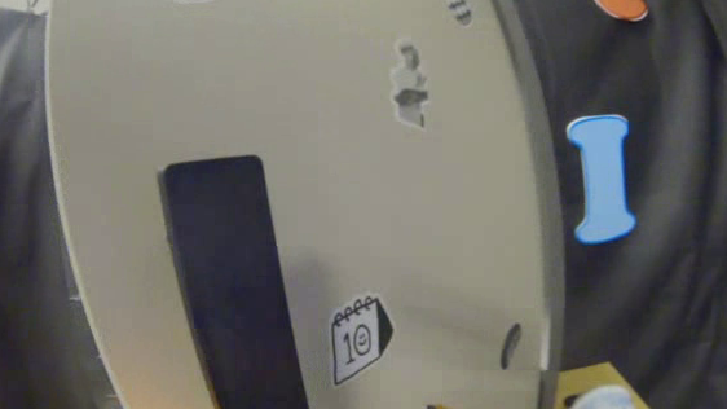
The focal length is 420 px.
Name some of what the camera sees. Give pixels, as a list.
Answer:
- cabinet door (318, 93)

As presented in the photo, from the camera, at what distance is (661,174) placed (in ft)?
3.215

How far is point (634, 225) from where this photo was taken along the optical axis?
1.006m

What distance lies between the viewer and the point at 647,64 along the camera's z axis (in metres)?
0.973

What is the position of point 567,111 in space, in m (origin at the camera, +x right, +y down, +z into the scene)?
(0.549, -0.299, 1.032)

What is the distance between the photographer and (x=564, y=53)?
1018 mm

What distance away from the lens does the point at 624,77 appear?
989 millimetres

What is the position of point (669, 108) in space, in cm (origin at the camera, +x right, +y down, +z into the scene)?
(88.7, -35.1, 96.5)

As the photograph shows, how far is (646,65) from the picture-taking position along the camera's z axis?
0.973 metres

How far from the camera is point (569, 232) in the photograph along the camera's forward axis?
1052 millimetres

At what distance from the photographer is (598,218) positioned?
1.036 meters
